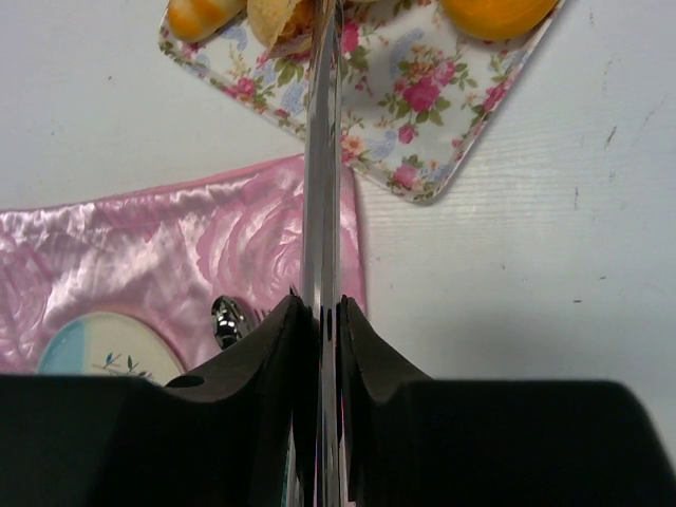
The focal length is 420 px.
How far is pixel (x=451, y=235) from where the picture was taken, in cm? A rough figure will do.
30 cm

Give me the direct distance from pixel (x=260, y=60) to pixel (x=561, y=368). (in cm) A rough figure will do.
33 cm

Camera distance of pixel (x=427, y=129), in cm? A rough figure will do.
30 cm

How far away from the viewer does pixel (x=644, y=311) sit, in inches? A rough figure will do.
10 in

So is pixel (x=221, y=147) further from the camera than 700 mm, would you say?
No

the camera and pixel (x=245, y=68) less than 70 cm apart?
Yes

